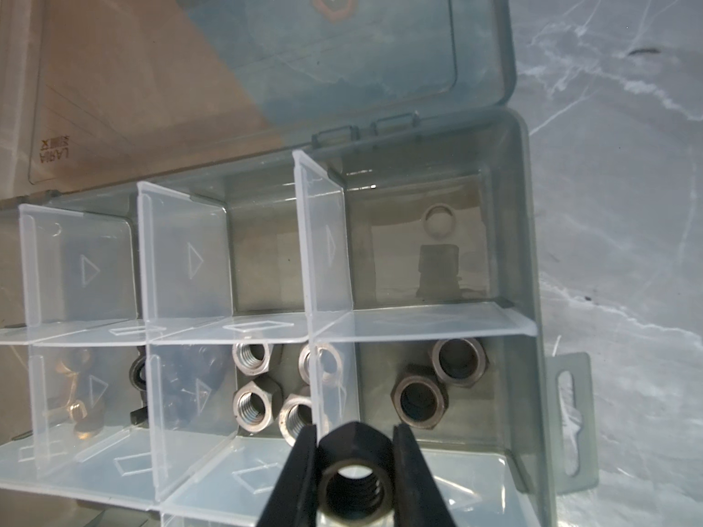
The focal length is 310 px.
the move, not forward, that aims the claw at the black nut at <354, 499>? Measure in centimeters. 0.1 centimeters to the right and 0.5 centimeters down, then it's aligned.
What is the Euclidean distance from the gripper fingertips to the dark hexagonal nut at <418, 394>? Measure in centimeters. 5.9 centimeters away.
What's the depth to the black nut at <354, 499>? Measure in centimeters. Somewhere near 8.5 centimeters.
